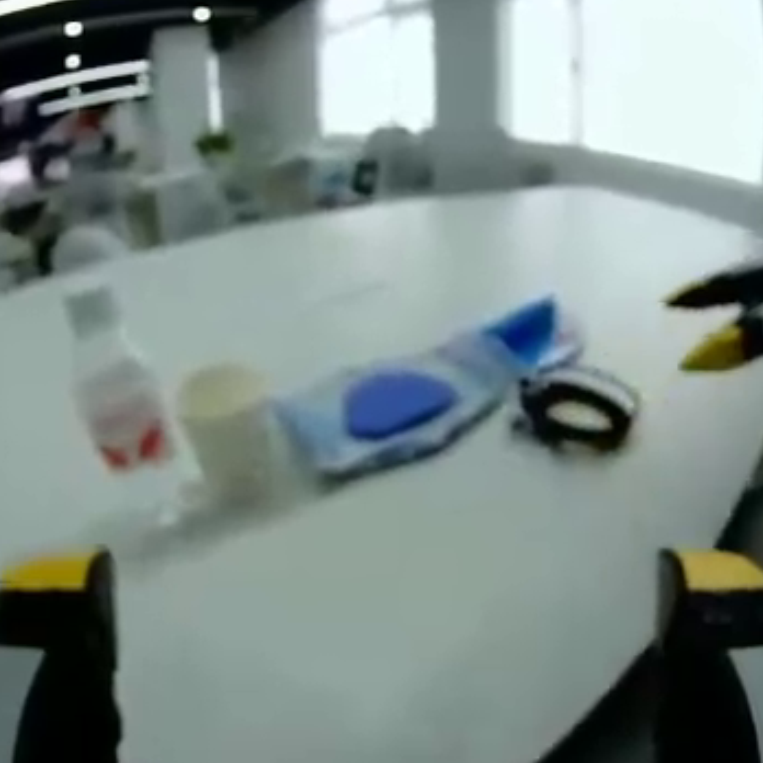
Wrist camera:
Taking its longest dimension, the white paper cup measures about 103 mm.
